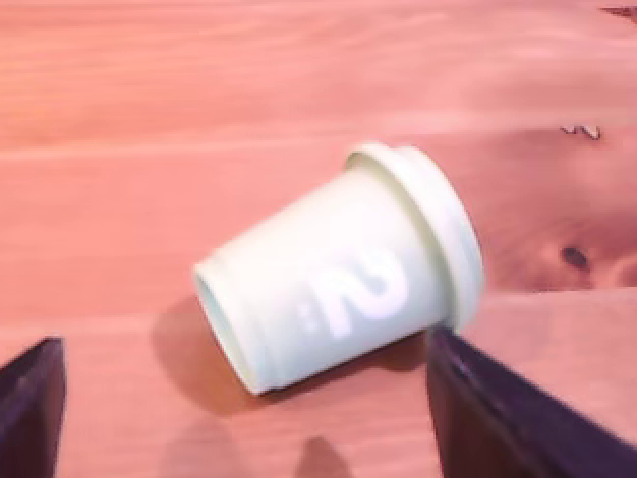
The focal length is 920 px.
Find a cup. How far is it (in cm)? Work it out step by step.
Position in the image: (369, 263)
Edge pixels: (202, 306), (469, 217)
Size in the image = sqrt((469 - 202)^2 + (306 - 217)^2) = 281 px
Physical size ≈ 4.8 cm
Distance = focal length * physical size / size in the image = 920 * 4.8 / 281 = 15.7 cm
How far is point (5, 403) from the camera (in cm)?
10.9
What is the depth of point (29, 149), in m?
0.21
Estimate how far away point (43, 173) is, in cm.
20.3
